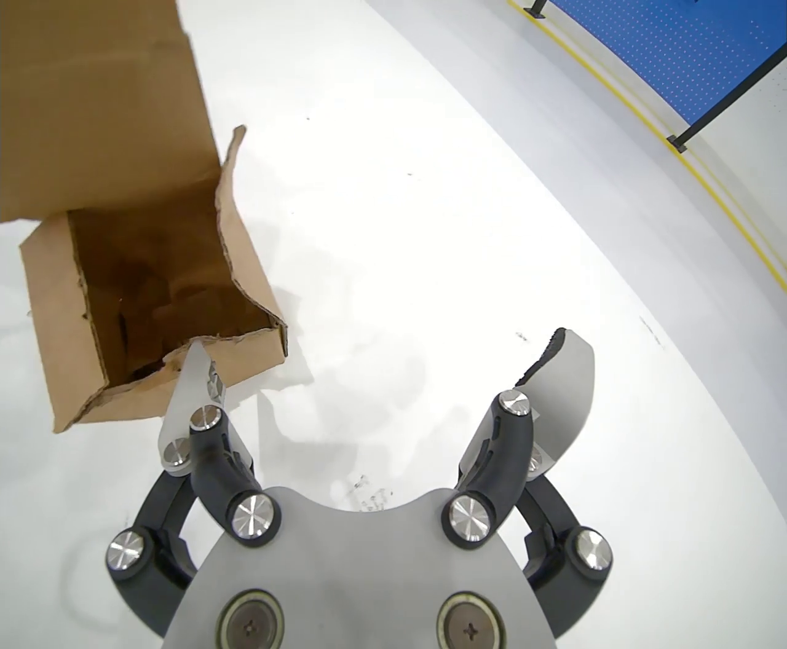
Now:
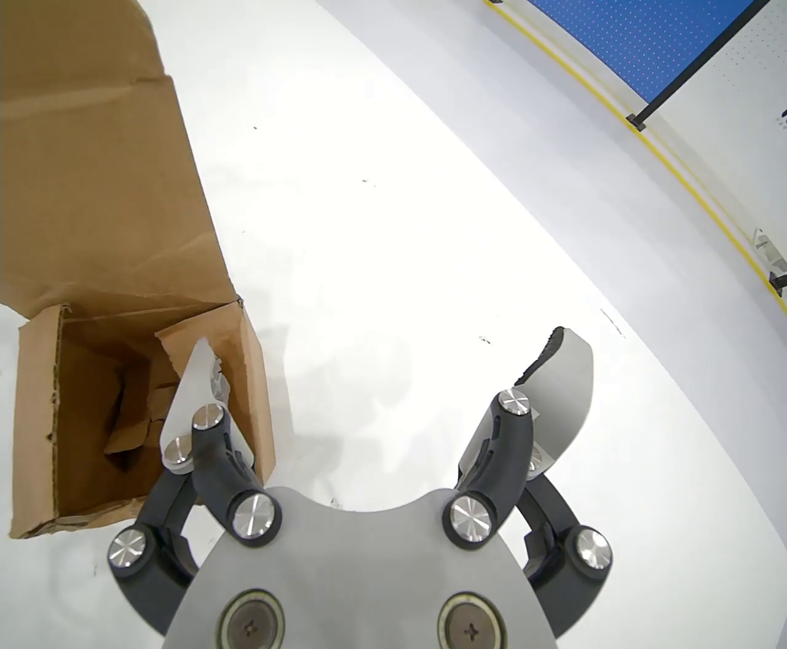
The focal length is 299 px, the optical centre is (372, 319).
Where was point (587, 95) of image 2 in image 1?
[627, 113]
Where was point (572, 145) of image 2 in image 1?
[608, 162]
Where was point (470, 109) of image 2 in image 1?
[505, 121]
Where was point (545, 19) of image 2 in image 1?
[587, 36]
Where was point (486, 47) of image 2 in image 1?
[526, 61]
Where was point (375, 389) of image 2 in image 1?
[398, 383]
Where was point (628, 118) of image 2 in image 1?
[669, 139]
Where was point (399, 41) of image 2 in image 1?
[439, 52]
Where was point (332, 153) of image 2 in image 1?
[370, 148]
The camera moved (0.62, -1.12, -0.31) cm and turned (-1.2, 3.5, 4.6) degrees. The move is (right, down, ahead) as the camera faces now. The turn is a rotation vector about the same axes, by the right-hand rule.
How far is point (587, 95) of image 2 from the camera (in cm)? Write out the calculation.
Match in image 1: (627, 113)
Lens distortion: too large to triangulate
Depth by eye ≈ 176.8 cm
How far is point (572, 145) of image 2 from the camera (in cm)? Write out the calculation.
Match in image 1: (608, 162)
Lens distortion: too large to triangulate
Depth by eye ≈ 154.0 cm
